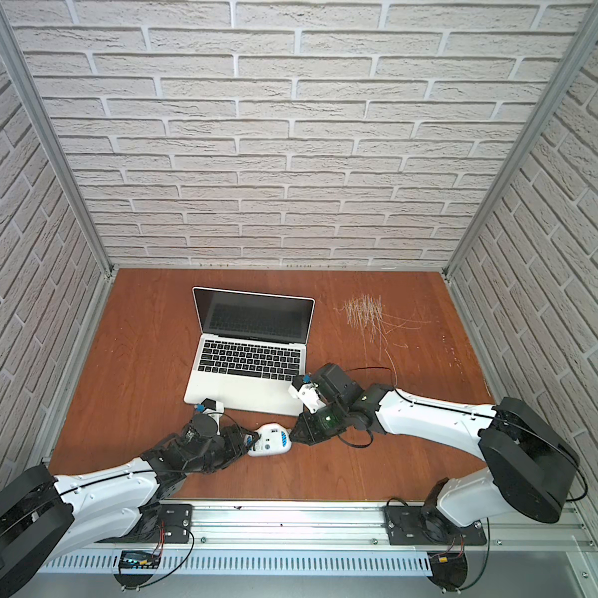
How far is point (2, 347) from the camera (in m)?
0.767
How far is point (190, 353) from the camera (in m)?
1.026
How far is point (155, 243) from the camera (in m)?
1.194
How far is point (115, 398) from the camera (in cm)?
93.8
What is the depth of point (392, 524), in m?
0.753
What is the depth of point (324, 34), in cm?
75.1
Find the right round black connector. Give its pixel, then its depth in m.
(449, 570), 0.712 m
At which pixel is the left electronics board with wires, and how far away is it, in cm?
(128, 559), 73.7 cm
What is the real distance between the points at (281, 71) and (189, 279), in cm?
65.9
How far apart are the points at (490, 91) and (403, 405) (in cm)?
76.4
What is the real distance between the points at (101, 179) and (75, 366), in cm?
53.8
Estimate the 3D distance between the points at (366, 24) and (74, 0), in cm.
58.3
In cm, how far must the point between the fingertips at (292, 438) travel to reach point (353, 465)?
15.4
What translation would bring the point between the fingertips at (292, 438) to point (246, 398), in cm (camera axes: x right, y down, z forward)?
-11.0, -6.3, 10.4
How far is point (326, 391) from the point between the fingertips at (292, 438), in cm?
19.5
